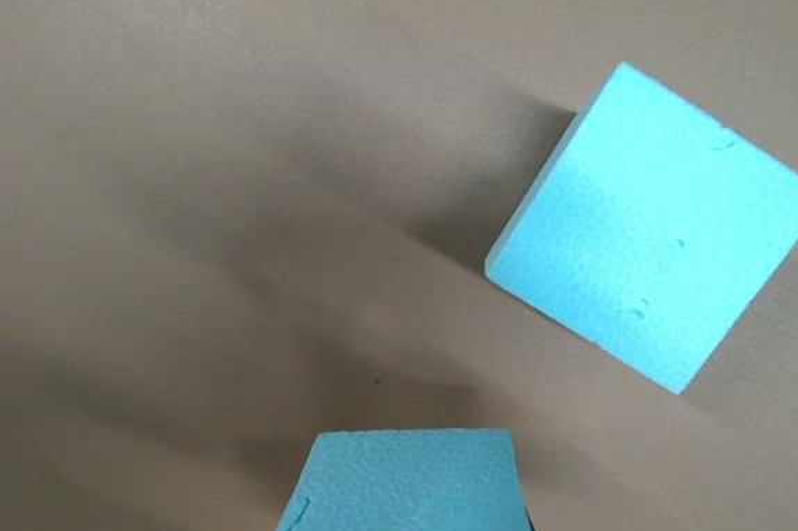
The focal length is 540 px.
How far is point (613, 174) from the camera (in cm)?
12.7
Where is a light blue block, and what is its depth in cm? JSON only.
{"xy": [654, 224], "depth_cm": 12.9}
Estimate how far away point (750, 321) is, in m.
0.19
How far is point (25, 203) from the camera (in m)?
0.20
